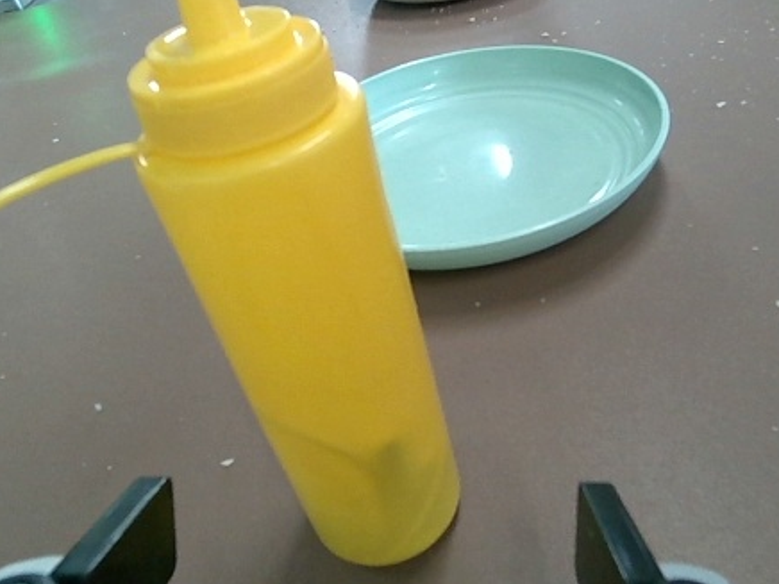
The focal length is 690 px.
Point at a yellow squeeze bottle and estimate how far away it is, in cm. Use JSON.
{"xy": [258, 172], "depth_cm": 11.9}
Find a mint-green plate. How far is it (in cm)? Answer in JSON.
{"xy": [508, 145], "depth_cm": 36.8}
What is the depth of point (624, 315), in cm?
26.2
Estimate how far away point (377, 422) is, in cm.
16.3
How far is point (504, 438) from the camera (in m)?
0.228
